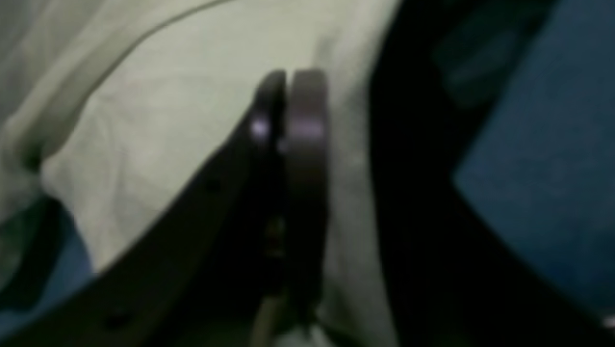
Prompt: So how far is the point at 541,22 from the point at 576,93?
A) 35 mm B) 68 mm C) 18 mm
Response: C)

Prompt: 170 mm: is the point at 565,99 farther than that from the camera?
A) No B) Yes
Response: A)

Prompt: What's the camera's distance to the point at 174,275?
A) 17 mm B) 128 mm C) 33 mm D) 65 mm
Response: D)

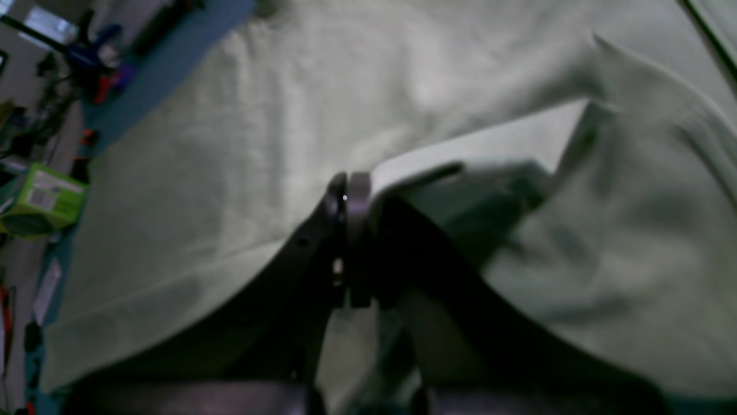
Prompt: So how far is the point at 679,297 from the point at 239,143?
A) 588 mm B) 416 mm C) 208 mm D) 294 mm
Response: D)

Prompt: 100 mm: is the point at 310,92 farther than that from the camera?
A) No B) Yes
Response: B)

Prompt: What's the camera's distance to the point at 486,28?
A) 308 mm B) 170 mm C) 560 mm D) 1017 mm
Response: B)

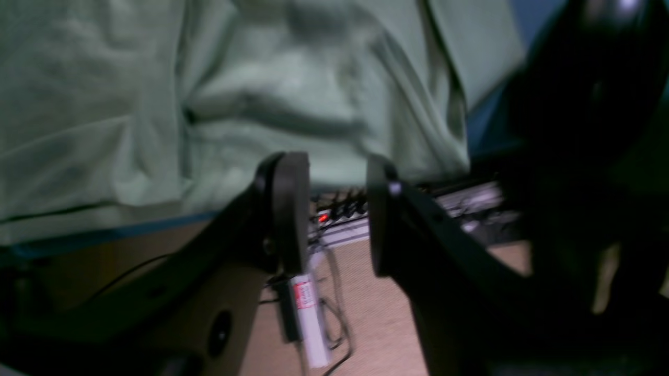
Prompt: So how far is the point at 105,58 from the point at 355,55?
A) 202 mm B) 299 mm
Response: A)

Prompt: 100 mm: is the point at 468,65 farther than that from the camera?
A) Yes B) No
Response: A)

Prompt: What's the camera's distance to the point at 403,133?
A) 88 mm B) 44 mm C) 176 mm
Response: C)

